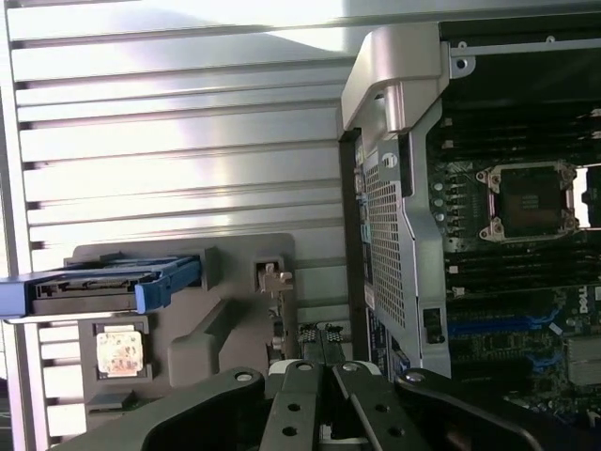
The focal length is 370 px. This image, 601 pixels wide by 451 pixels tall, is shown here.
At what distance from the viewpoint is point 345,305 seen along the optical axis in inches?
14.72

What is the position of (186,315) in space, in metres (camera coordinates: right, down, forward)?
(-0.112, 0.084, 0.366)

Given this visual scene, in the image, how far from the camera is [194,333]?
0.25 meters

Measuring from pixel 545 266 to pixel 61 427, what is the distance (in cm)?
51.1

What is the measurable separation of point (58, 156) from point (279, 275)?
0.28m

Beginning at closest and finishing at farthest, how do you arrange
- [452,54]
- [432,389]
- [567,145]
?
1. [432,389]
2. [452,54]
3. [567,145]

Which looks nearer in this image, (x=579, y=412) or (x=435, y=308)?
(x=435, y=308)

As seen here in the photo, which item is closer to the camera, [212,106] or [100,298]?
[100,298]

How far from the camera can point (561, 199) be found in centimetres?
35.2

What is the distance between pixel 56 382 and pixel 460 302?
0.41 metres

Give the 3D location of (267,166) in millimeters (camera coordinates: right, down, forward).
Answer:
(-32, -63, 370)

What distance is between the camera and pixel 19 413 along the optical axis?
0.38 meters

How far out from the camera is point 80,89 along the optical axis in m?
0.37

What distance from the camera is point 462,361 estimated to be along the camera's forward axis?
0.36 metres

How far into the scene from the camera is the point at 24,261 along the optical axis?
36.9 centimetres

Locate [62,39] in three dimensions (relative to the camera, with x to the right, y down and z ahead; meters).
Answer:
(-0.237, -0.190, 0.366)

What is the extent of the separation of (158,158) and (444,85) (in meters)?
0.28

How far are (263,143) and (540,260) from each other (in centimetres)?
29.3

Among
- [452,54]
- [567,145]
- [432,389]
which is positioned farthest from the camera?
[567,145]

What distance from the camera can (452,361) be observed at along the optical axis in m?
0.36

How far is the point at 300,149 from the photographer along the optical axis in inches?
14.52

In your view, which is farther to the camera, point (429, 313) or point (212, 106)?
point (212, 106)

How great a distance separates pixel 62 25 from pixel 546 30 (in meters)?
0.42
